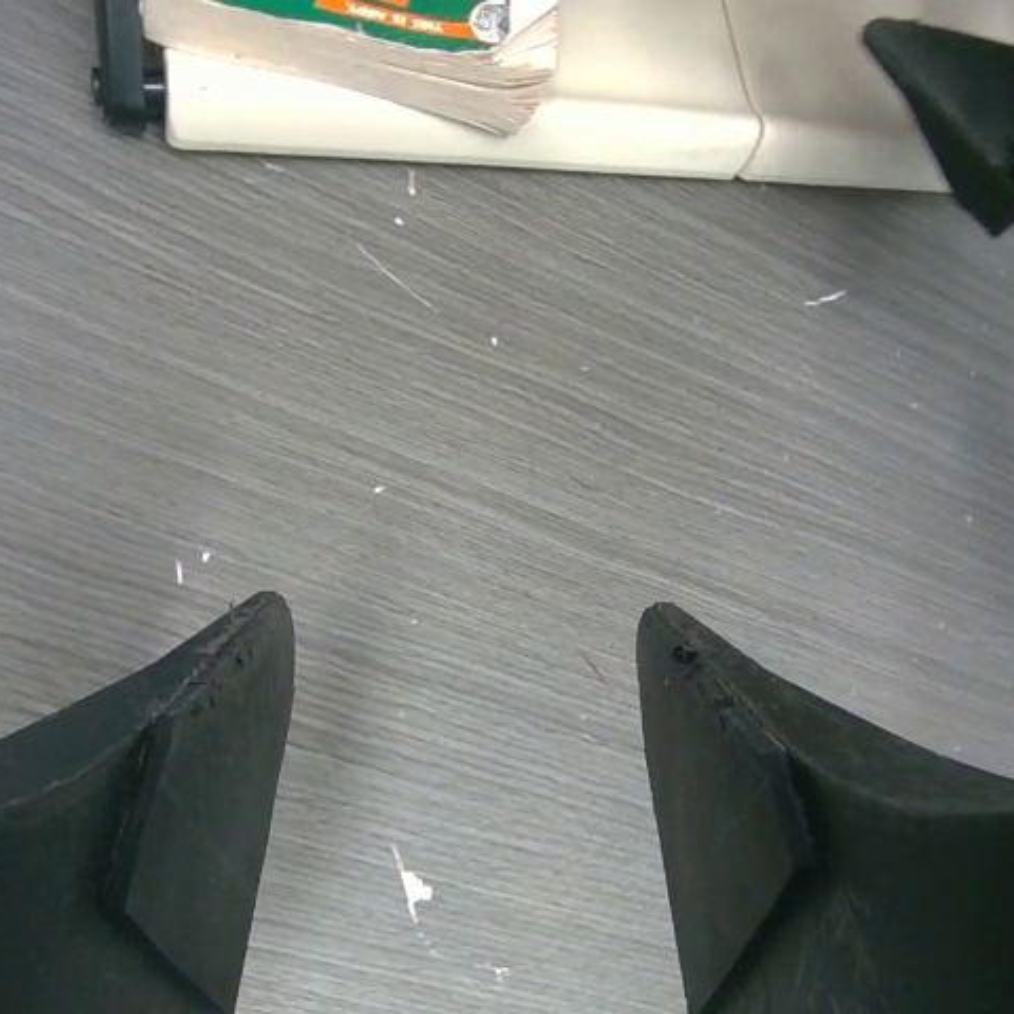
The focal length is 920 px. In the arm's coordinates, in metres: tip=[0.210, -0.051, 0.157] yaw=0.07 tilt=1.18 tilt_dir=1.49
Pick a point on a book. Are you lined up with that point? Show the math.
Book: at (455, 58)
Spot straight below the gripper: (303, 694)
Gap right in the image: about 0.026 m
Gap up in the image: about 0.195 m
Image right, in the arm's axes = (cos(yaw), sin(yaw)) = (cos(0.07), sin(0.07)) = (0.998, 0.070)
Image up, in the arm's axes = (-sin(yaw), cos(yaw)) = (-0.070, 0.998)
Move = gap right * image right + gap up * image up = 0.026 * (0.998, 0.070) + 0.195 * (-0.070, 0.998) = (0.012, 0.196) m
New position = tip + move = (0.210, -0.051) + (0.012, 0.196) = (0.222, 0.145) m
Distance to move = sqrt(0.012^2 + 0.196^2) = 0.196 m
Lined up (within 0.02 m)? 0.196 >= 0.02, so no
